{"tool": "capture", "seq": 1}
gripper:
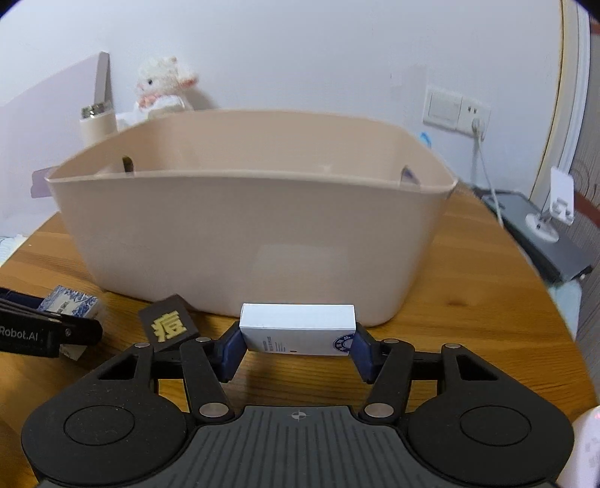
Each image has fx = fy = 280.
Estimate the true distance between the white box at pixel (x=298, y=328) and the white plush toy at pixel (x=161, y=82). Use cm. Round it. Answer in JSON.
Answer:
{"estimate_cm": 56}
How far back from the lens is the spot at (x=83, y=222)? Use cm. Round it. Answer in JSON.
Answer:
{"estimate_cm": 15}
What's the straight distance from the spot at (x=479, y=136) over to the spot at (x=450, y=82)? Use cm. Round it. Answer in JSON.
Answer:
{"estimate_cm": 15}
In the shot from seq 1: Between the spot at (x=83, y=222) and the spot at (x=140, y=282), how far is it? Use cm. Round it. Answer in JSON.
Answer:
{"estimate_cm": 6}
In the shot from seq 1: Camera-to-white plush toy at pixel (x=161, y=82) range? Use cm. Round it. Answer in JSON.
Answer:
{"estimate_cm": 42}
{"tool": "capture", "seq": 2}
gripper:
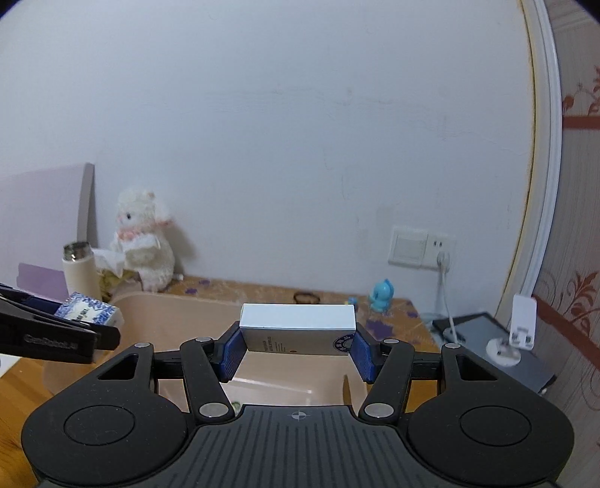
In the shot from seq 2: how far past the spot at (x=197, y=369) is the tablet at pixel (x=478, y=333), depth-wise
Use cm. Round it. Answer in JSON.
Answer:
{"estimate_cm": 50}
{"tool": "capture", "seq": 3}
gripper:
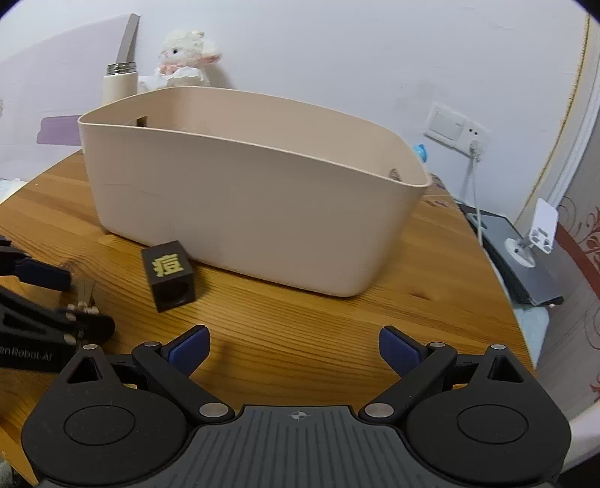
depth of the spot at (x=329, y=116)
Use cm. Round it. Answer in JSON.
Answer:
{"estimate_cm": 30}
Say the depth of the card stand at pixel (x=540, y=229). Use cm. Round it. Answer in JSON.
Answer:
{"estimate_cm": 42}
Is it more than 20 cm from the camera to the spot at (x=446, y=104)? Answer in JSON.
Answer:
{"estimate": true}
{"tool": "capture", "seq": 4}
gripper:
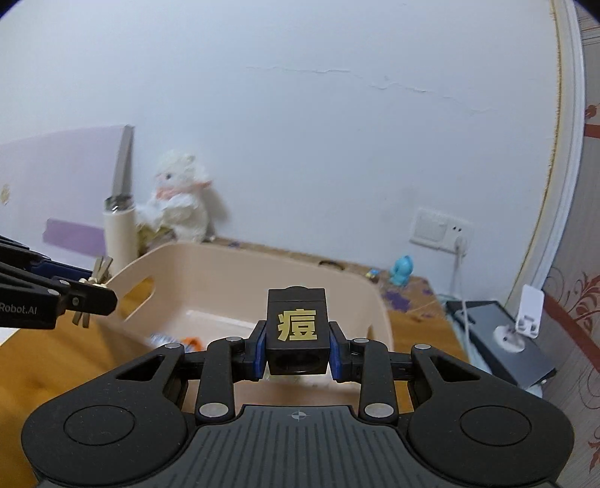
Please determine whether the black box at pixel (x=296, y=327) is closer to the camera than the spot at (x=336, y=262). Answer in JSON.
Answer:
{"estimate": true}
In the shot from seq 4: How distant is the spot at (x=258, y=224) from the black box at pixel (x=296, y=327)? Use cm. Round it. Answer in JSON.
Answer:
{"estimate_cm": 59}
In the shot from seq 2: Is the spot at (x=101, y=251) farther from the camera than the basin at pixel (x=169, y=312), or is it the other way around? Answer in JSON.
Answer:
{"estimate": "spot at (x=101, y=251)"}
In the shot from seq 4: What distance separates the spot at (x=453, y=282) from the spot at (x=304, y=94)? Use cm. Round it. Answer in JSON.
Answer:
{"estimate_cm": 61}
